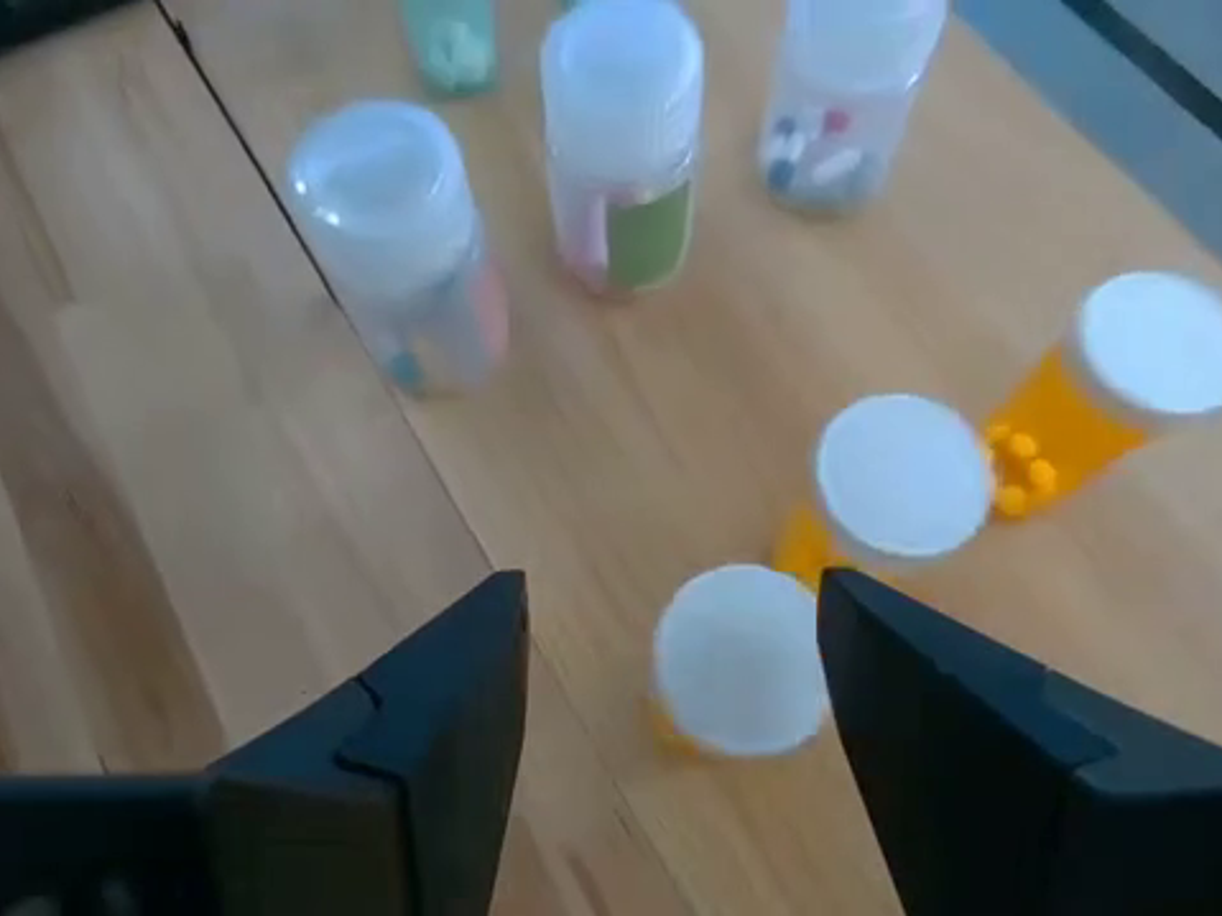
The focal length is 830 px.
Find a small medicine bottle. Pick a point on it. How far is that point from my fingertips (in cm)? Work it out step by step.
Where the fingertips would meet: at (687, 601), depth ≈ 10.9 cm
Small medicine bottle: at (623, 52), depth ≈ 15.6 cm
Forward = object depth − fingertip depth = 15.6 − 10.9 = 4.7 cm
Right of the fingertips ≈ -0.7 cm
Down from the fingertips ≈ -9.6 cm
Total distance = √(forward² + right² + down²) = √(4.7² + (-0.7)² + (-9.6)²) = 10.7 cm
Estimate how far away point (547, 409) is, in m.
0.20
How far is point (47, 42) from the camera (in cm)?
43.7
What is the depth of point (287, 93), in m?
0.23
